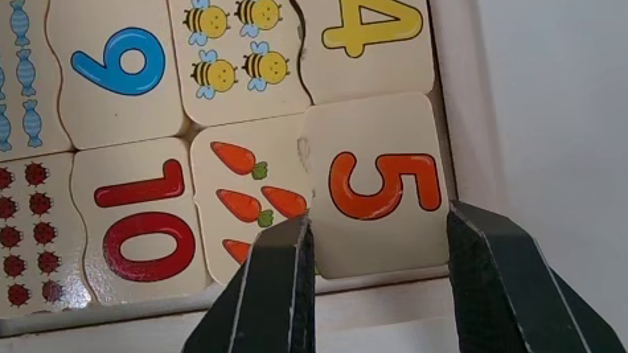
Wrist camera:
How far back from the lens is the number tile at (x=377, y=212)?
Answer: 9.8 cm
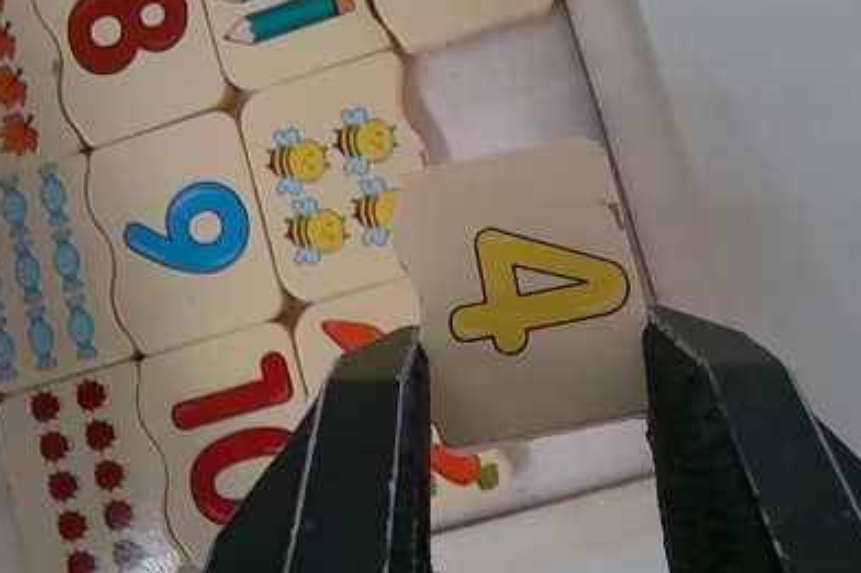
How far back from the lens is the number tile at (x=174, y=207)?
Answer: 14.1 cm
